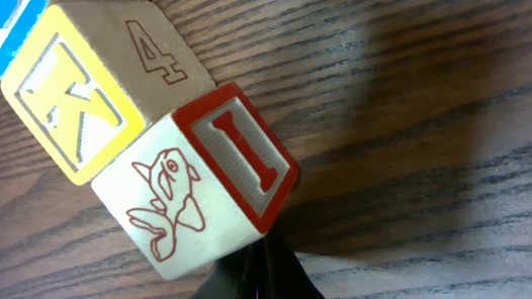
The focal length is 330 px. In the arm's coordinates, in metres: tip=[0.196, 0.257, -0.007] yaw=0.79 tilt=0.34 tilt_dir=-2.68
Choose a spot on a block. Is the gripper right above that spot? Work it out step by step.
Block: at (192, 189)
Where the gripper would land: (261, 225)
Gap right in the picture ≈ -0.006 m
Gap up in the picture ≈ 0.028 m
Picture right, in the arm's axes = (cos(yaw), sin(yaw)) = (cos(0.79), sin(0.79)) = (0.704, 0.710)
Picture up, in the arm's axes = (-sin(yaw), cos(yaw)) = (-0.710, 0.704)
Move = gap right × picture right + gap up × picture up = -0.006 × (0.704, 0.710) + 0.028 × (-0.710, 0.704) = (-0.024, 0.015) m
Target = tip + move = (0.196, 0.257) + (-0.024, 0.015) = (0.172, 0.272) m
Length of the move = √((-0.024)² + 0.015²) = 0.028 m
Lined up (within 0.02 m)? 0.028 ≥ 0.02, so no
